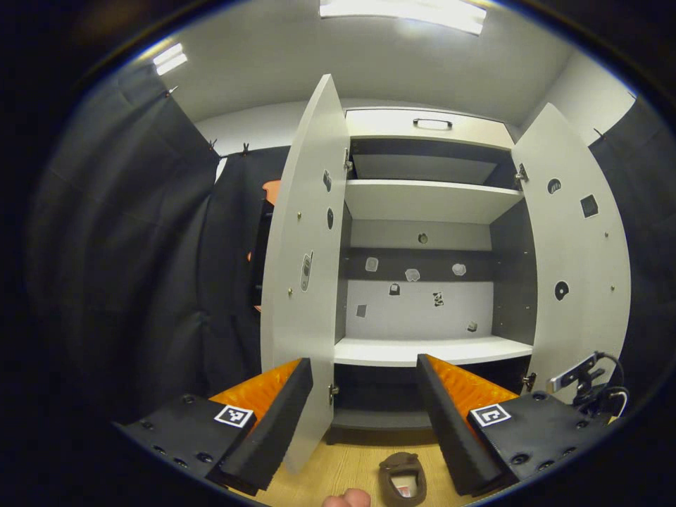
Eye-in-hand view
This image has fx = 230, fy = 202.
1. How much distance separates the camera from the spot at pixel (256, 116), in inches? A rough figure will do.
Roughly 75 in.
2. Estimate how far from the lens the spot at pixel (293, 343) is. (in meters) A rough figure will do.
That's 0.26 m.
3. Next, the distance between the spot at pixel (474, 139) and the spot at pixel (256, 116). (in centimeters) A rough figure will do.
I get 228 cm.
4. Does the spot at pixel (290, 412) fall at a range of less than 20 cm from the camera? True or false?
true
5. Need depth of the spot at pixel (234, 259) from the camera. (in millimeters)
Its depth is about 1151 mm.
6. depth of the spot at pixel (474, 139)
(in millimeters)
525 mm from the camera.
